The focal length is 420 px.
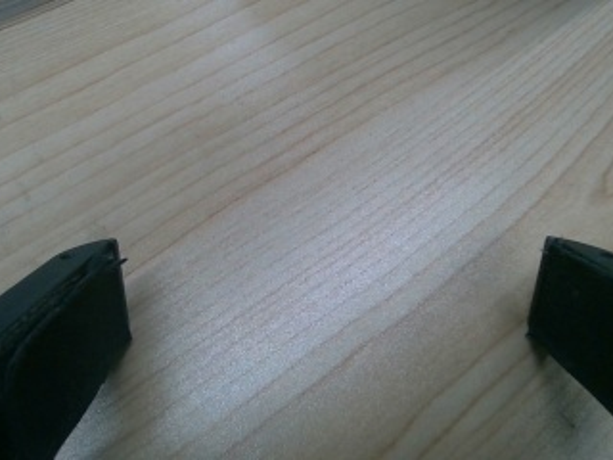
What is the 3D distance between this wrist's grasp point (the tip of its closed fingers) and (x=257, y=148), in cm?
3.6

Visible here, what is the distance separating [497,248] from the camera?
0.11 meters

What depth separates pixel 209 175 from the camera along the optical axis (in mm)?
114

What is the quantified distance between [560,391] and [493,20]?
0.12 meters

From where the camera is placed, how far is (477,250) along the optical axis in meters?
0.11

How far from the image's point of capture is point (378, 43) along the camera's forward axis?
13.9cm

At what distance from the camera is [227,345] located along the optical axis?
94mm

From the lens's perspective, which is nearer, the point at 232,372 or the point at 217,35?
the point at 232,372

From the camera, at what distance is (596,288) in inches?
2.87

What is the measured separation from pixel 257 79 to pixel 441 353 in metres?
0.10

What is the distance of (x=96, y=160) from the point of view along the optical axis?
11.5cm

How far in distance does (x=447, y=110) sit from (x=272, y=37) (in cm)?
6.2

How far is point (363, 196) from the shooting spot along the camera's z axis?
112 millimetres

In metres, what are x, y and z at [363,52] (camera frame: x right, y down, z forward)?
(0.018, -0.058, 0.137)

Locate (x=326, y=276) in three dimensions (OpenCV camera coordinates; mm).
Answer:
(5, 11, 102)

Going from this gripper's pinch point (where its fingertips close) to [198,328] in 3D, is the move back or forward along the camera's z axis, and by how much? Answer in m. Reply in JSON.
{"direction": "back", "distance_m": 0.019}

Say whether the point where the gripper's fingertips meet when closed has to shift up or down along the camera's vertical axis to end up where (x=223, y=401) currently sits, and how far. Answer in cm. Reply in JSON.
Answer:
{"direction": "down", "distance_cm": 2.9}

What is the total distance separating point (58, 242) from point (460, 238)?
0.10m

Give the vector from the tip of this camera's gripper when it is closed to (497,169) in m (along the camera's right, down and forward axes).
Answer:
(0.049, -0.024, 0.004)

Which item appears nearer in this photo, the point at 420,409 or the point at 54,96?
the point at 420,409

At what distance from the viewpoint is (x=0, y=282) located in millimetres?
98

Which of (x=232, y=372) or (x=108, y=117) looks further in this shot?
(x=108, y=117)

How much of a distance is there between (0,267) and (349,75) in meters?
0.11

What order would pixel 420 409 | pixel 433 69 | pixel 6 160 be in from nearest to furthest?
pixel 420 409, pixel 6 160, pixel 433 69

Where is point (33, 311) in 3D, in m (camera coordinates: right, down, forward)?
(-0.041, 0.012, 0.059)

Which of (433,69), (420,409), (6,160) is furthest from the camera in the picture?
(433,69)

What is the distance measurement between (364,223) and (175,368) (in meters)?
0.06
